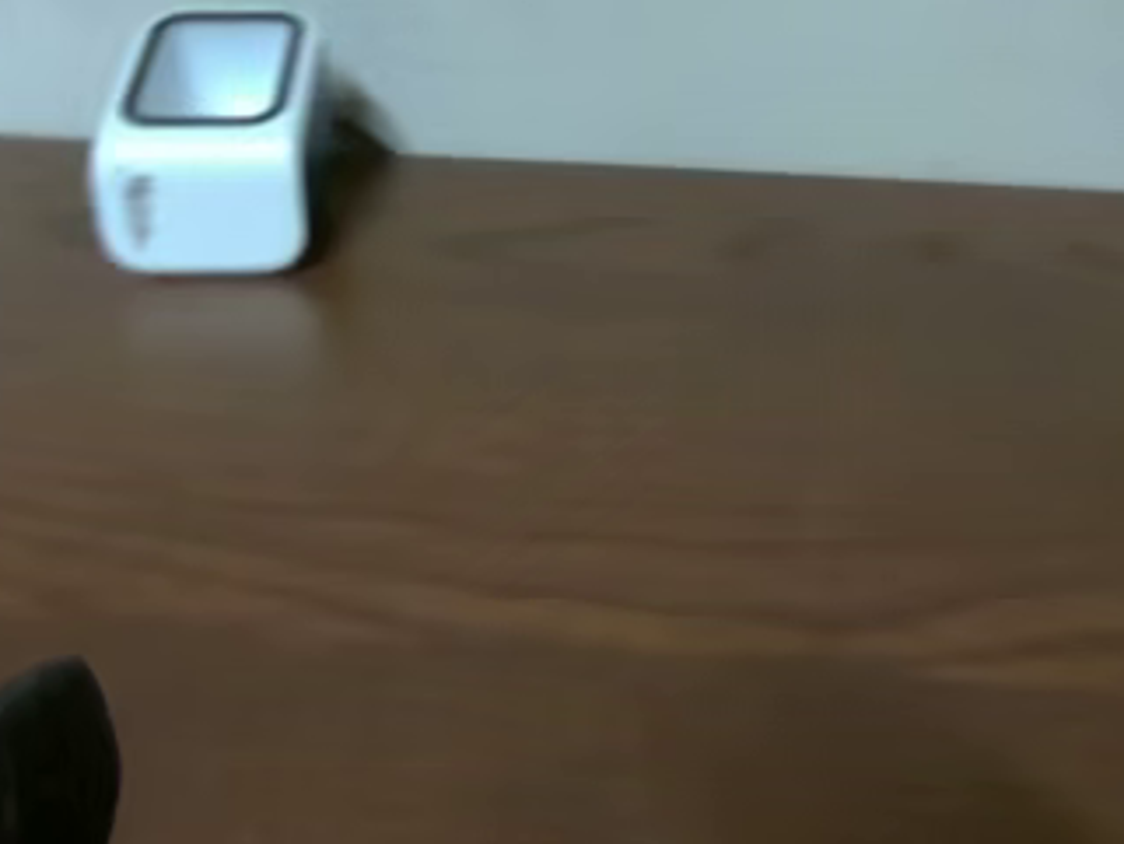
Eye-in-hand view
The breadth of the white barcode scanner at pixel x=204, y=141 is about 0.092 m.
